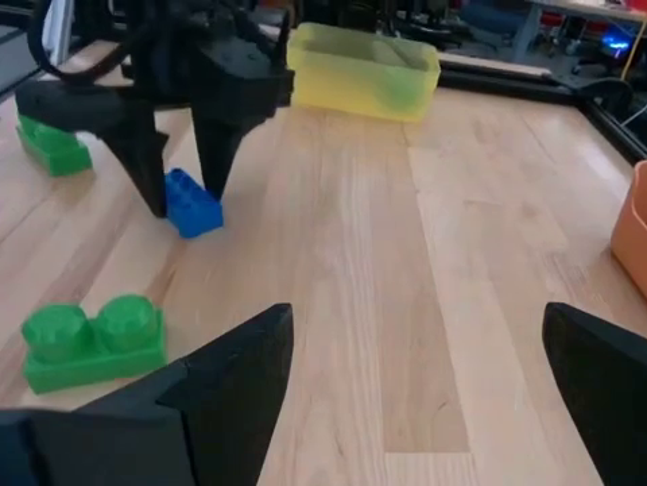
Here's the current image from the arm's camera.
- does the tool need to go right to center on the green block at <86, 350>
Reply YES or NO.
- NO
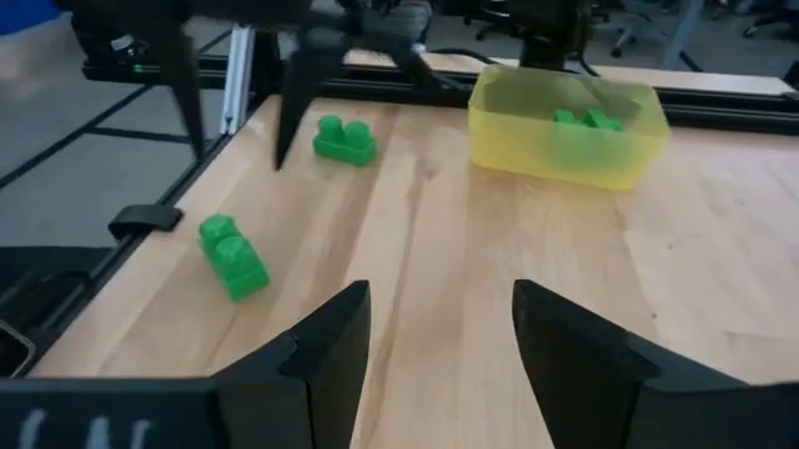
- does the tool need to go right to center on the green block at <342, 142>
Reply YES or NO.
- NO
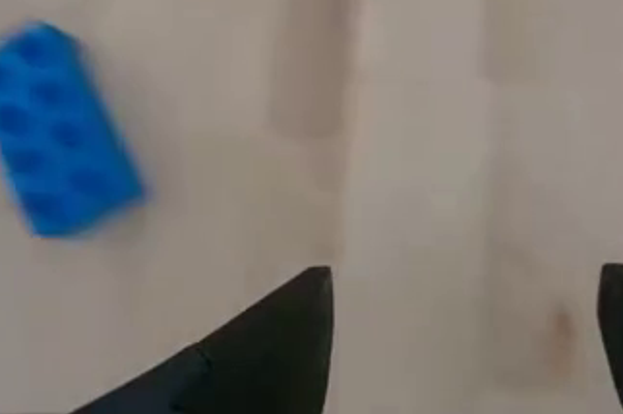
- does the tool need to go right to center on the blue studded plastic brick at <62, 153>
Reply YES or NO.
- NO
